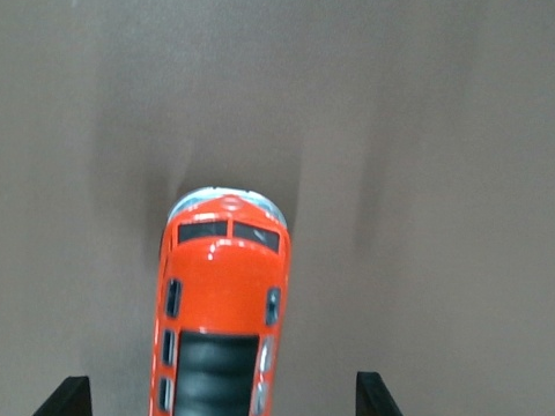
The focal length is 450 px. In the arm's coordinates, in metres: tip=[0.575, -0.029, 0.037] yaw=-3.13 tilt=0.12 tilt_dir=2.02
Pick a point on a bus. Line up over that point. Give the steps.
Bus: pixel (219, 348)
Going straight down, the gripper lands at: (226, 383)
Offset right in the image ≈ -0.002 m
Offset up in the image ≈ 0.018 m
Image right, in the arm's axes = (cos(yaw), sin(yaw)) = (cos(-3.13), sin(-3.13)) = (-1.000, -0.012)
Image up, in the arm's axes = (-sin(yaw), cos(yaw)) = (0.012, -1.000)
Move = offset right × image right + offset up × image up = -0.002 × (-1.000, -0.012) + 0.018 × (0.012, -1.000) = (0.002, -0.018) m
Goal = tip + move = (0.575, -0.029) + (0.002, -0.018) = (0.577, -0.047) m
Length of the move = √(0.002² + (-0.018)²) = 0.018 m
Lined up before moving (within 0.02 m)? 0.018 < 0.02, so yes
